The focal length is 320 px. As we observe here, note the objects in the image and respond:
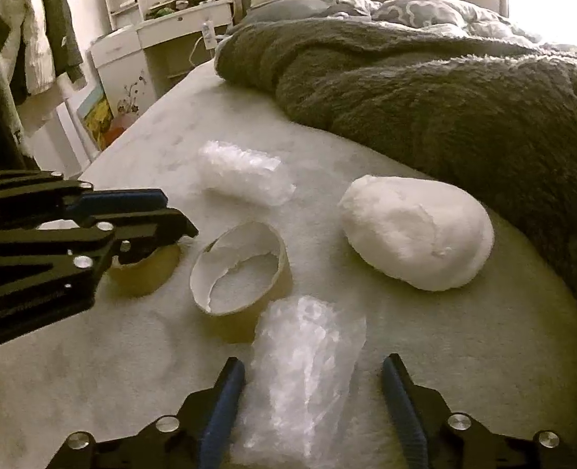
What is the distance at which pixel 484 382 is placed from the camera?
94 millimetres

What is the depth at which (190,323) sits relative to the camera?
0.14m

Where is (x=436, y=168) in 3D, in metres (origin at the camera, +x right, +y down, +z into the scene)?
(0.093, -0.045, 0.185)

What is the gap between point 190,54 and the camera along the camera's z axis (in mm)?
1472

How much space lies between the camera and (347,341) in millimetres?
99

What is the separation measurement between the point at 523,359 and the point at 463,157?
0.378 ft

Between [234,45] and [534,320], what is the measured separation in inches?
17.67

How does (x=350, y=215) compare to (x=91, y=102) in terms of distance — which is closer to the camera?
(x=350, y=215)

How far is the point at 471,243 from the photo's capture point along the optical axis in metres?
0.12

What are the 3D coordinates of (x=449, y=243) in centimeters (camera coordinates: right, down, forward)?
(6.3, 0.2, 11.4)

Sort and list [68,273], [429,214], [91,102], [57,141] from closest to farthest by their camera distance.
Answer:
[68,273], [429,214], [57,141], [91,102]

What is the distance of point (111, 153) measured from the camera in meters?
0.36

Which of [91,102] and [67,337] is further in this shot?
[91,102]

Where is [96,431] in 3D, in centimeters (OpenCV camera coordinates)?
(-8.7, 8.1, 10.1)

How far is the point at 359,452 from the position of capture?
0.286 ft

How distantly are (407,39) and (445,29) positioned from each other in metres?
0.72

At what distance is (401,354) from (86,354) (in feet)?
0.50

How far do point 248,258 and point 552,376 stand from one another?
155 mm

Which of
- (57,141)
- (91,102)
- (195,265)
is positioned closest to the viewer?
(195,265)

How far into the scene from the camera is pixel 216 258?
15.2 cm

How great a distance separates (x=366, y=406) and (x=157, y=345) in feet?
0.32

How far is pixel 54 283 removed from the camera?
0.08 meters
